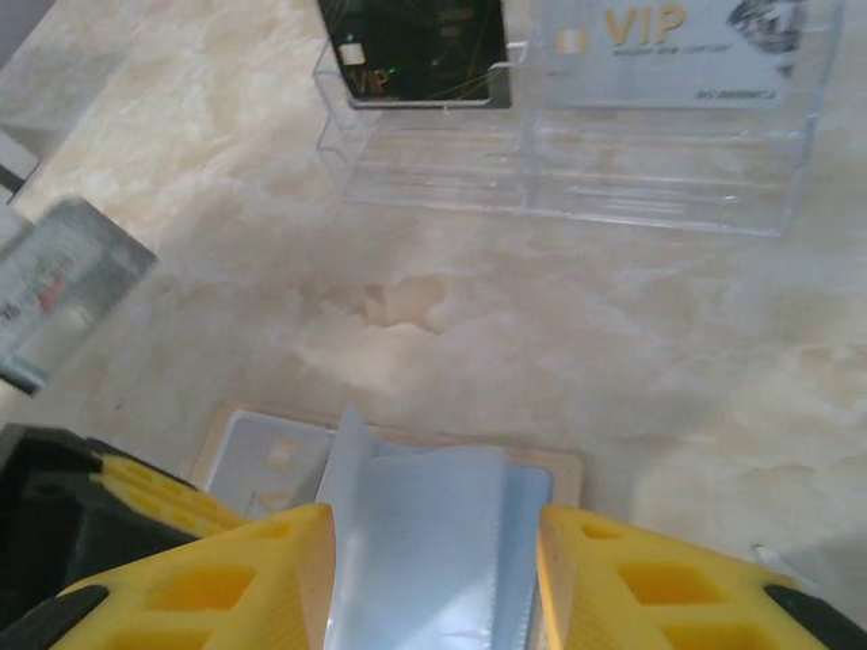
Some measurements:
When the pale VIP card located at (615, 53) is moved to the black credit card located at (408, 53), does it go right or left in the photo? left
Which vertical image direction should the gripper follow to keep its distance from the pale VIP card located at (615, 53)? down
